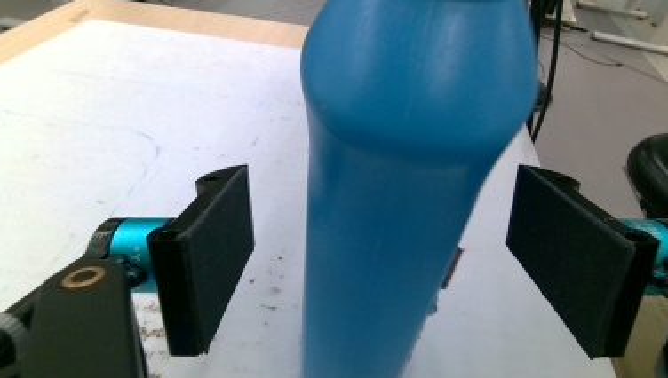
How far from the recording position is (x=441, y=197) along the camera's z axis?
0.273 feet

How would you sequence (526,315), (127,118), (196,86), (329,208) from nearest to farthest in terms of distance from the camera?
(329,208) < (526,315) < (127,118) < (196,86)

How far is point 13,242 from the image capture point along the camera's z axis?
22.7cm

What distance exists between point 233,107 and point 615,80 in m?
2.527

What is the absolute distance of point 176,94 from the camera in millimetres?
358

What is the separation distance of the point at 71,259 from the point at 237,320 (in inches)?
4.07

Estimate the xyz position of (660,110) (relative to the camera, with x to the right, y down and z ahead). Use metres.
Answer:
(1.678, -0.402, 1.900)

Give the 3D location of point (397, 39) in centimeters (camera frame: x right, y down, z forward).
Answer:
(1.2, -2.8, 7.1)

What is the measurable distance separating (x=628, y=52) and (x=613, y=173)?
1521mm

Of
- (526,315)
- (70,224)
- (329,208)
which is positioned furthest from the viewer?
(70,224)

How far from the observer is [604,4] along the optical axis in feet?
9.787

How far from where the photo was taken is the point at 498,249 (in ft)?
0.807

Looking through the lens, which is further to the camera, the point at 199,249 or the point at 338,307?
the point at 338,307

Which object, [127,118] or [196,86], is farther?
[196,86]

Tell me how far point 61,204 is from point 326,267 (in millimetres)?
226

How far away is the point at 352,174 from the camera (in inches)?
3.28

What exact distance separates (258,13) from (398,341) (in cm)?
239.7

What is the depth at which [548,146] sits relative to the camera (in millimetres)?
1601

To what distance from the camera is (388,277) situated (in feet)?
0.322

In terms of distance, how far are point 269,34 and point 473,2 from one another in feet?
1.567

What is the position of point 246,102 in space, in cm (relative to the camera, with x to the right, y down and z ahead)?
(-8.0, -8.0, 35.5)

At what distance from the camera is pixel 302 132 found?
1.071 feet

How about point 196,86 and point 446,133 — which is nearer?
point 446,133
